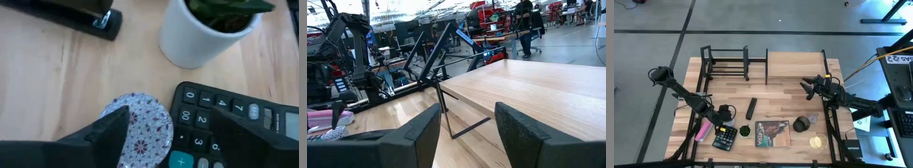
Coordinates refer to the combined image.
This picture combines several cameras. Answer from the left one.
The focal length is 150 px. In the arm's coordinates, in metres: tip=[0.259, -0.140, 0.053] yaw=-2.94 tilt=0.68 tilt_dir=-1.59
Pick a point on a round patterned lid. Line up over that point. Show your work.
Round patterned lid: at (138, 128)
Where the gripper would land: (157, 115)
Error right in the image: about -0.017 m
Error up in the image: about -0.011 m
Image right, in the arm's axes = (cos(yaw), sin(yaw)) = (cos(-2.94), sin(-2.94)) = (-0.980, -0.200)
Image up, in the arm's axes = (-sin(yaw), cos(yaw)) = (0.200, -0.980)
Move = error right * image right + error up * image up = -0.017 * (-0.980, -0.200) + (-0.011) * (0.200, -0.980) = (0.014, 0.014) m
New position = tip + move = (0.259, -0.140) + (0.014, 0.014) = (0.273, -0.126) m
Length of the move = sqrt(0.014^2 + 0.014^2) = 0.01980 m
Lined up before moving (within 0.02 m)? 0.01980 < 0.02, so yes
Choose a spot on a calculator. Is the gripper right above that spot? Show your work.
Calculator: at (202, 120)
Where the gripper would land: (157, 115)
Error right in the image: about 0.048 m
Error up in the image: about -0.003 m
Image right, in the arm's axes = (cos(yaw), sin(yaw)) = (cos(-2.94), sin(-2.94)) = (-0.980, -0.200)
Image up, in the arm's axes = (-sin(yaw), cos(yaw)) = (0.200, -0.980)
Move = error right * image right + error up * image up = 0.048 * (-0.980, -0.200) + (-0.003) * (0.200, -0.980) = (-0.048, -0.007) m
New position = tip + move = (0.259, -0.140) + (-0.048, -0.007) = (0.211, -0.147) m
Length of the move = sqrt((-0.048)^2 + (-0.007)^2) = 0.049 m
Lined up (within 0.02 m)? 0.049 >= 0.02, so no
